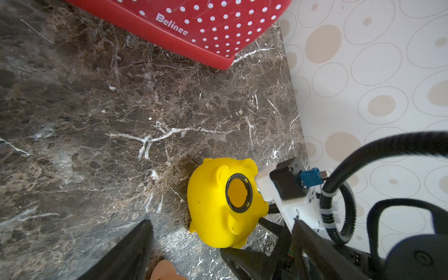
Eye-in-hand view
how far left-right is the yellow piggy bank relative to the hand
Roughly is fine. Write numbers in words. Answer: Right seven millimetres.
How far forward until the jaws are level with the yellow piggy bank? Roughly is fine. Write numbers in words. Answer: Seventy-one millimetres.
